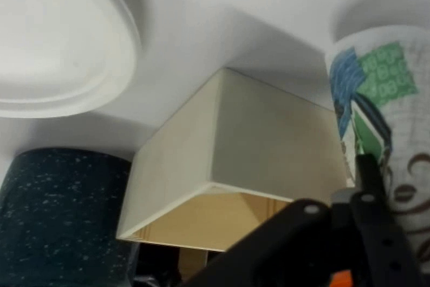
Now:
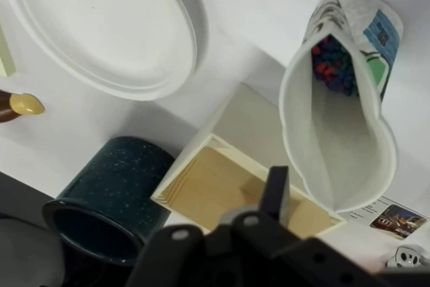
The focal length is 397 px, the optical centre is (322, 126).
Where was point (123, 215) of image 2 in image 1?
[86, 274]
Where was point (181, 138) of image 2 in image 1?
[133, 139]
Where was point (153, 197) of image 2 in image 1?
[121, 236]
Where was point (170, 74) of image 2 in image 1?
[97, 74]
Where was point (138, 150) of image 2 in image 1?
[70, 169]
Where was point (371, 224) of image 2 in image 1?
hidden
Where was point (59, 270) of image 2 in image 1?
out of view
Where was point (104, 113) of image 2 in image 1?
out of view
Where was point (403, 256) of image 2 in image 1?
out of view
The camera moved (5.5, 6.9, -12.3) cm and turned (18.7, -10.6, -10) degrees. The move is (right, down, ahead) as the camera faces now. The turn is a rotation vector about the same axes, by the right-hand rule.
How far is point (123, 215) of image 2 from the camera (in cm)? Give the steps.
Same point in image 1: (86, 274)
Lens distortion: small
Without the rotation = (86, 274) rotated by (-18.7, 10.6, 10) degrees = (112, 378)
Disparity in y = 378 - 215 = 163 px
Pixels from centre = 378 - 126 = 252 px
Depth = (focal length × move down - pixels from centre × move ahead) / disparity = (397 × 6.9 - 252 × (-12.3)) / 163 = (2739.3 - (-3099.6)) / 163 = 5838.9 / 163 = 35.8 cm
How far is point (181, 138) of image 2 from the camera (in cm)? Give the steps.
Same point in image 1: (133, 139)
Lens distortion: small
Without the rotation = (133, 139) rotated by (-18.7, 10.6, 10) degrees = (199, 242)
Disparity in y = 242 - 138 = 104 px
Pixels from centre = 242 - 126 = 116 px
Depth = (focal length × move down - pixels from centre × move ahead) / disparity = (397 × 6.9 - 116 × (-12.3)) / 104 = (2739.3 - (-1426.8)) / 104 = 4166.1 / 104 = 40.1 cm
